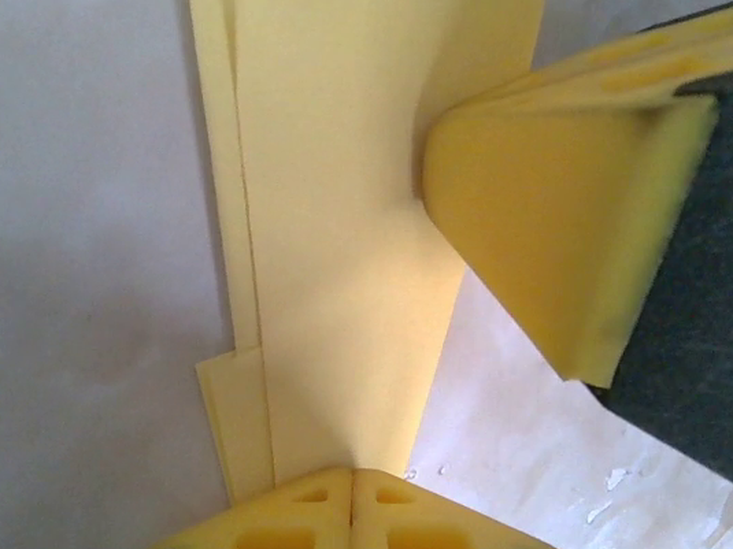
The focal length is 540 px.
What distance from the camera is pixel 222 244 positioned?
70mm

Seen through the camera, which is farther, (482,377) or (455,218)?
(482,377)

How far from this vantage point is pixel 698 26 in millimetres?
73

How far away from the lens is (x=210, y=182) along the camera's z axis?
0.068m

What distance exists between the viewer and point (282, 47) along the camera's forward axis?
0.221 feet

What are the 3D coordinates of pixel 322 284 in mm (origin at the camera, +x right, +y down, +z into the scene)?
(-6, 1, 78)

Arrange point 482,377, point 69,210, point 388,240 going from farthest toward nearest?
point 482,377, point 388,240, point 69,210

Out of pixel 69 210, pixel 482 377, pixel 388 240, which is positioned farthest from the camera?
pixel 482 377

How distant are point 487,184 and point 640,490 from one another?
0.130 metres

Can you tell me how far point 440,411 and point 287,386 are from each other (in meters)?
0.034

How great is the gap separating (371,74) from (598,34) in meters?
0.050

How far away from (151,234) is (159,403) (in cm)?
2.3

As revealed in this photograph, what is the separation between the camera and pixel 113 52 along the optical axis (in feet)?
0.192

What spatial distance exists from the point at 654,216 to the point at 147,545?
0.251ft

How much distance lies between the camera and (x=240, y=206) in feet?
0.228

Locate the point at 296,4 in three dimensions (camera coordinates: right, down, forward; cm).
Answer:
(-0.9, -3.3, 6.7)

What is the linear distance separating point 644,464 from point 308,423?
115mm

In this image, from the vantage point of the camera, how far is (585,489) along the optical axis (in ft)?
0.451

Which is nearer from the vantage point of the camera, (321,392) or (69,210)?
(69,210)

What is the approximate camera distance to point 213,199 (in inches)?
2.68

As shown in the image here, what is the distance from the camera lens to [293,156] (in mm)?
72

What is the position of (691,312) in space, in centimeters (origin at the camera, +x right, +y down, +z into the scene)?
(3.2, 0.4, 5.4)
